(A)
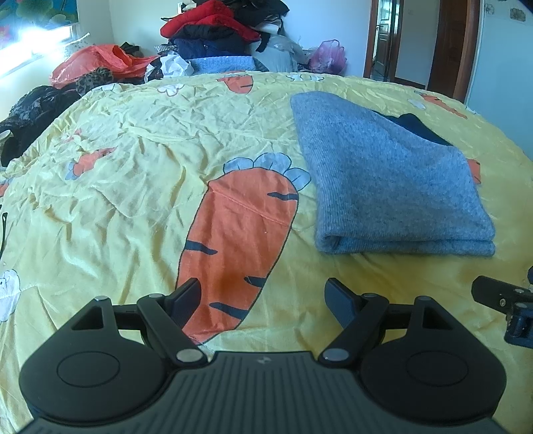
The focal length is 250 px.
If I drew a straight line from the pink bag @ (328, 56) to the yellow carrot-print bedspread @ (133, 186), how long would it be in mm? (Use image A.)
Looks like 2044 mm.
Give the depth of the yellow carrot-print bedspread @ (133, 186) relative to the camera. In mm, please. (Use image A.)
I'd estimate 257 mm.
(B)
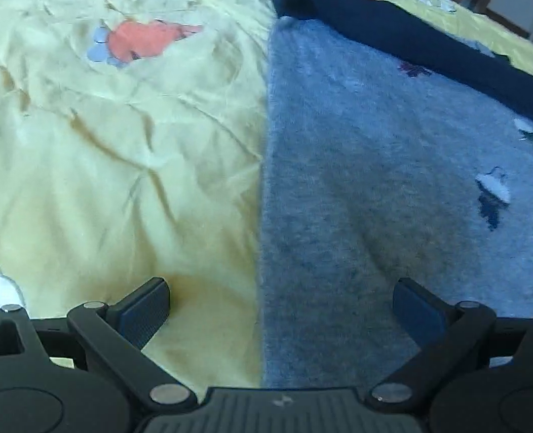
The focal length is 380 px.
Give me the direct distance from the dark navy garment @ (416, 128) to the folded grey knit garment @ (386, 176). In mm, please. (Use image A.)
I'd say 157 mm.
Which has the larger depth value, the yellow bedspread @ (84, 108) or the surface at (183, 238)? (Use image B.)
I think the yellow bedspread @ (84, 108).
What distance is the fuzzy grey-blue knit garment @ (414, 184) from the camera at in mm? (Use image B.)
About 230 mm from the camera.
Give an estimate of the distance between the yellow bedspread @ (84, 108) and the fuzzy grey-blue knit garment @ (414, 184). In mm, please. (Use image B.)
About 210 mm, straight-line.
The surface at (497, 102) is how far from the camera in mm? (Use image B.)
About 357 mm.
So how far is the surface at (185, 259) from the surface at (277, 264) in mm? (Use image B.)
roughly 41 mm
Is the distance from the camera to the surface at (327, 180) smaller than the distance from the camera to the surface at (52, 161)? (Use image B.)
nope
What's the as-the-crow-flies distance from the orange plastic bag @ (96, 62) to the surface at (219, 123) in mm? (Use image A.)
~815 mm
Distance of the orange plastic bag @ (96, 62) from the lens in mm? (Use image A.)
Depth: 670 mm.
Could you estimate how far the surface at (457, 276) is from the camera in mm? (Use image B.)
I'd estimate 194 mm.
